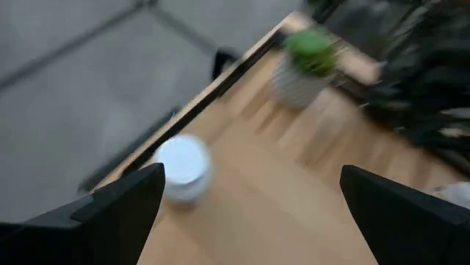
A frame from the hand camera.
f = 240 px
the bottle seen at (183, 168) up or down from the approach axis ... down
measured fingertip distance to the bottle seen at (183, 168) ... 14cm
